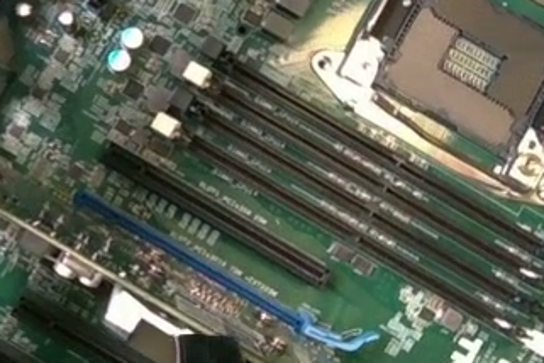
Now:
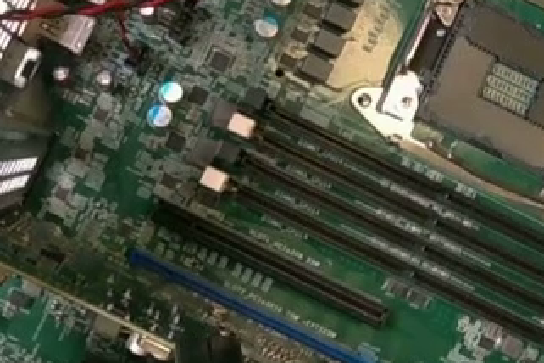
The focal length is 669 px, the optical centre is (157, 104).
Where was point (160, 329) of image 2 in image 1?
[84, 250]
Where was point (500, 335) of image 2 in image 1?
[441, 307]
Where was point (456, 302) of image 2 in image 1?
[399, 271]
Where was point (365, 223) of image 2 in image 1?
[315, 184]
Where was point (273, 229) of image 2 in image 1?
[223, 184]
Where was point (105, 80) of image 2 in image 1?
[67, 20]
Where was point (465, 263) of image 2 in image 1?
[412, 233]
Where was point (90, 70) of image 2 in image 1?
[55, 11]
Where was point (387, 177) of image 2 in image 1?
[341, 141]
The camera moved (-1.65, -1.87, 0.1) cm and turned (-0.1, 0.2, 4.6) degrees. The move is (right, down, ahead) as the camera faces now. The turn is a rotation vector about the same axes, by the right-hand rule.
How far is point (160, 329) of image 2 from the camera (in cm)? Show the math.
Match in image 1: (84, 250)
Lens distortion: small
Corrected for the turn = (84, 250) rotated by (0.1, -0.2, -4.6) degrees = (94, 254)
Parallax in y = 254 - 329 = -75 px
Pixels from centre = 254 - 104 = 150 px
Depth = (focal length × move down - pixels from centre × move ahead) / parallax = (669 × (-1.87) - 150 × 0.1) / (-75) = (-1251.03 - 15) / (-75) = -1266.03 / (-75) = 16.9 cm
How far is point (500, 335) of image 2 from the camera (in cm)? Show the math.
Match in image 1: (441, 307)
Lens distortion: small
Corrected for the turn = (441, 307) rotated by (0.1, -0.2, -4.6) degrees = (453, 282)
Parallax in y = 282 - 335 = -53 px
Pixels from centre = 282 - 104 = 178 px
Depth = (focal length × move down - pixels from centre × move ahead) / parallax = (669 × (-1.87) - 178 × 0.1) / (-53) = (-1251.03 - 17.8) / (-53) = -1268.83 / (-53) = 23.9 cm
